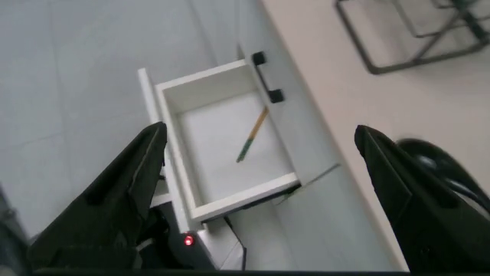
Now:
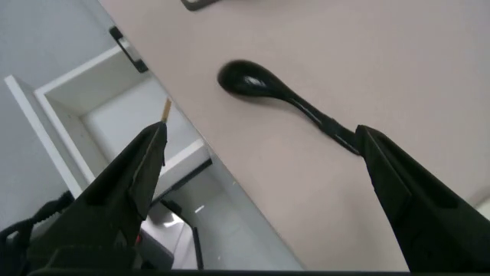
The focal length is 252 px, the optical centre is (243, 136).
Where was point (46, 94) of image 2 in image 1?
[164, 90]
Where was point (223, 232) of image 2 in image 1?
[263, 259]
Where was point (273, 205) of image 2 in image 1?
out of view
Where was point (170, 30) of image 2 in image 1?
[346, 83]
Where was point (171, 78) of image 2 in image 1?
[343, 133]
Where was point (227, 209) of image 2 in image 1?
[272, 237]
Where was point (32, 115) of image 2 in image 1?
[152, 107]
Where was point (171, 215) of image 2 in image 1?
[228, 229]
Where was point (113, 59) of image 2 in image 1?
[229, 73]
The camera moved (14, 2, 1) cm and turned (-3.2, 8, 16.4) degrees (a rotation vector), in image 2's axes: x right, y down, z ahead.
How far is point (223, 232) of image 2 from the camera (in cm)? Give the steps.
In image 1: (263, 259)
Lens distortion: small
Corrected for the turn = (263, 259) rotated by (3.2, -8, -16.4) degrees = (259, 236)
Shift in x = 259 - 223 = 36 px
Pixels from centre = 259 - 243 = 16 px
Depth = (focal length × move right - pixels from centre × move ahead) / shift = (252 × 14 - 16 × 1) / 36 = (3528 - 16) / 36 = 3512 / 36 = 97.6 cm
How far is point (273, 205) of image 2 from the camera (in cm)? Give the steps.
In image 1: out of view, so can't triangulate
Estimated depth ≈ 24.0 cm
